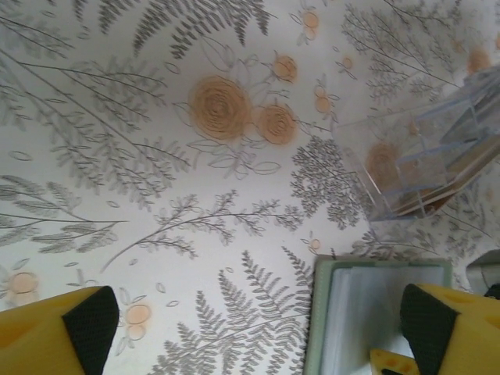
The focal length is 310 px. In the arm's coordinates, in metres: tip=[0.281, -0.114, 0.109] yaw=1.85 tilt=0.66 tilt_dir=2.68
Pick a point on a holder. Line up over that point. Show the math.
Holder: at (375, 320)
Going straight down, the gripper lands at: (181, 249)
Offset right in the picture ≈ 0.149 m
Offset up in the picture ≈ -0.068 m
Picture right, in the arm's axes = (cos(yaw), sin(yaw)) = (cos(1.85), sin(1.85)) = (-0.276, 0.961)
Picture up, in the arm's axes = (-sin(yaw), cos(yaw)) = (-0.961, -0.276)
Move = offset right · picture right + offset up · picture up = 0.149 · (-0.276, 0.961) + (-0.068) · (-0.961, -0.276) = (0.024, 0.162) m
Target = tip + move = (0.281, -0.114) + (0.024, 0.162) = (0.305, 0.048) m
Length of the move = √(0.024² + 0.162²) = 0.164 m
Lined up already (within 0.02 m)? 0.164 ≥ 0.02, so no
